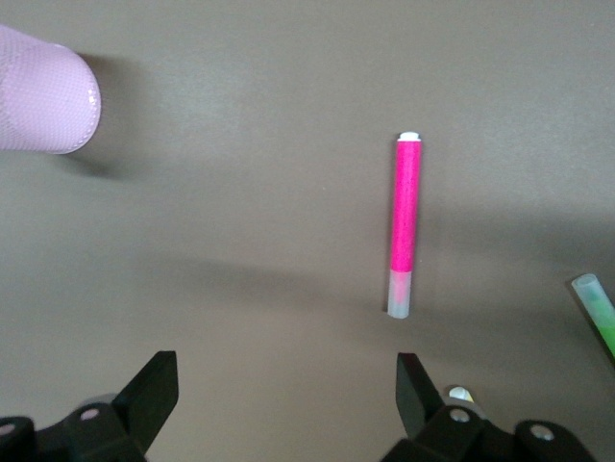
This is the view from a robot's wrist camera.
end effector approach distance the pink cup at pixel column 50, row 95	8.5 centimeters.
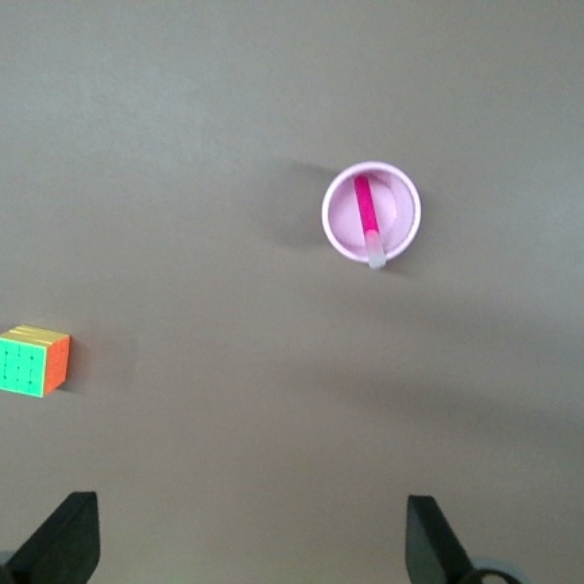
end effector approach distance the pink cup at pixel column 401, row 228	37.2 centimeters.
